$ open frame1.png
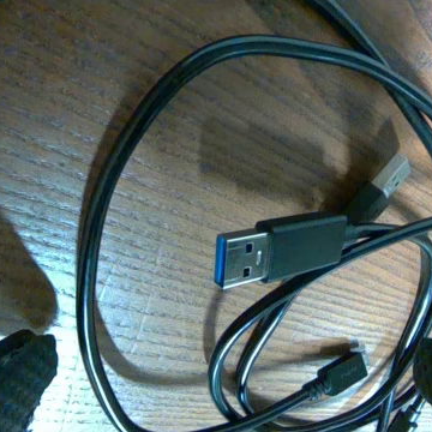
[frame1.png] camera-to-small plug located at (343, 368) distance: 15.5 cm
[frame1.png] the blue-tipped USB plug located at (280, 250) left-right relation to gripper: right
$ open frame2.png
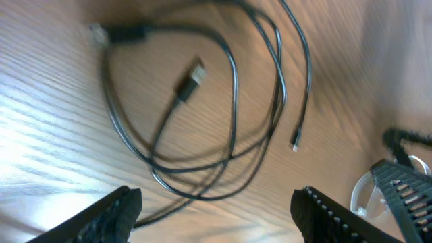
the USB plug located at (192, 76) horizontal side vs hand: left
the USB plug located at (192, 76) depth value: 19.6 cm
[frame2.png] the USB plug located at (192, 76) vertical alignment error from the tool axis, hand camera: up by 2.2 cm
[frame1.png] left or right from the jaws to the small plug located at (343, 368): right
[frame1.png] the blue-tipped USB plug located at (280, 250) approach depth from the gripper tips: 1.0 cm
